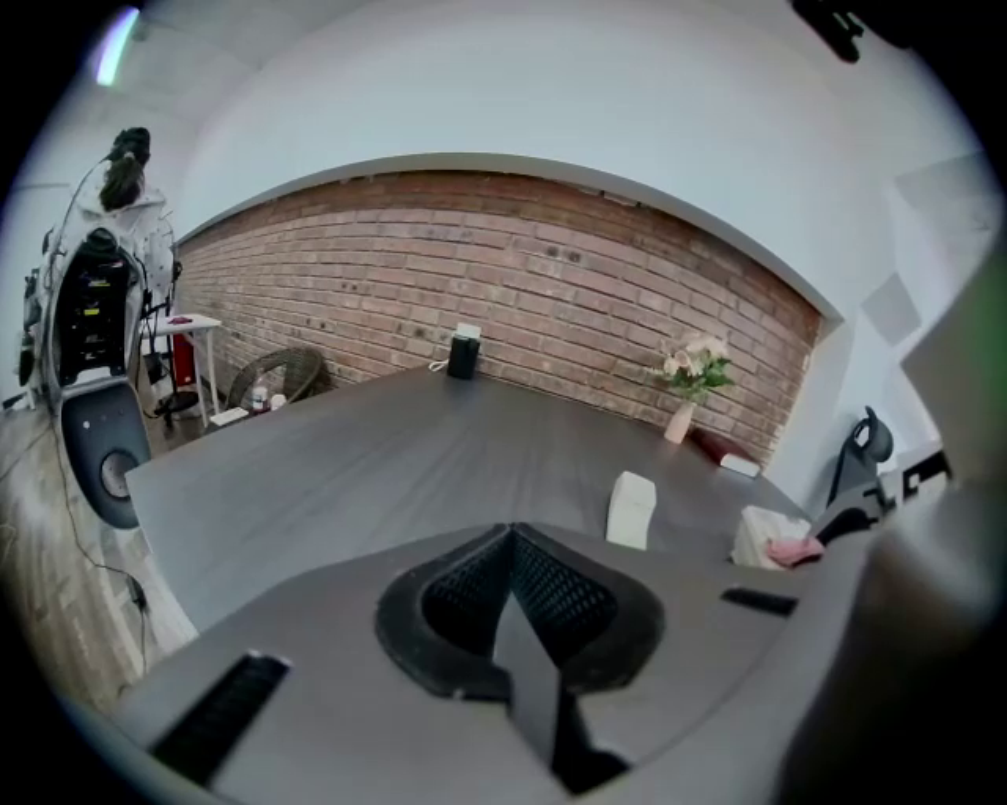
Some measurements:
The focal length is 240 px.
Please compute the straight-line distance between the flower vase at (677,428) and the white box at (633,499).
Around 53 centimeters.

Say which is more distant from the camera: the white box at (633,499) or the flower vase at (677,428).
The flower vase.

